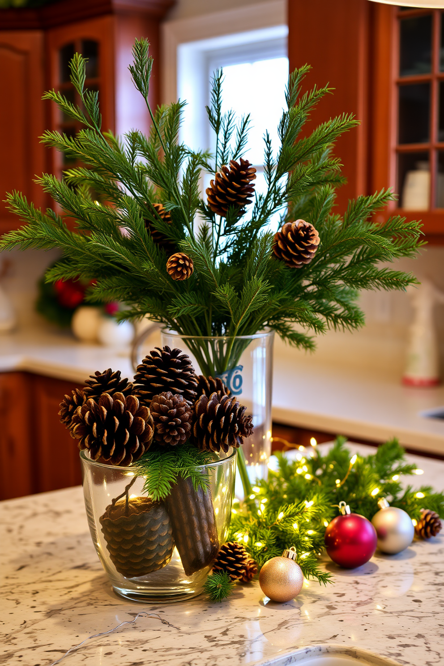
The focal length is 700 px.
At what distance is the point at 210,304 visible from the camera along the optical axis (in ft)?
2.65

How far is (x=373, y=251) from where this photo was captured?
0.82 meters

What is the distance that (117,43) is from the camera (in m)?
2.88

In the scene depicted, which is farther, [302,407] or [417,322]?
[417,322]

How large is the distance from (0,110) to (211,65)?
99cm

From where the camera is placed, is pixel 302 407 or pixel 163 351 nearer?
pixel 163 351

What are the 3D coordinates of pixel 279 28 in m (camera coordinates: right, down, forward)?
(0.22, -1.17, 2.68)

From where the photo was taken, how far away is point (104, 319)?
316 centimetres

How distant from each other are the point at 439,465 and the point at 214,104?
0.74 meters

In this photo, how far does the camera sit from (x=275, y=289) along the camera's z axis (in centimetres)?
81

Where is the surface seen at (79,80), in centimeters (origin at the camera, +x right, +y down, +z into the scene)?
(-15, -27, 75)

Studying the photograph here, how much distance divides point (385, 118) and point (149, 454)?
1.66 m

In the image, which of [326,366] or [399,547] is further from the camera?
[326,366]

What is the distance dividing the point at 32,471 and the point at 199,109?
1.75m

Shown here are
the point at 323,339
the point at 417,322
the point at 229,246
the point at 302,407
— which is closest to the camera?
the point at 229,246

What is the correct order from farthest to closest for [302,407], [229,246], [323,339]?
[323,339] > [302,407] > [229,246]

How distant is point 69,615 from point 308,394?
1.46 m

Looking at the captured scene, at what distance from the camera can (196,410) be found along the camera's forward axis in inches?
26.7

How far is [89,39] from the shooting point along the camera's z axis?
2984 millimetres

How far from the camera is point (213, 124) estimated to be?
840 millimetres

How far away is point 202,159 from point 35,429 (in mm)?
2229

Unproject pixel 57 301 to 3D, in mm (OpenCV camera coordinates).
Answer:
(-820, -155, 3465)

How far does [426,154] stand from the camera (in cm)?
203
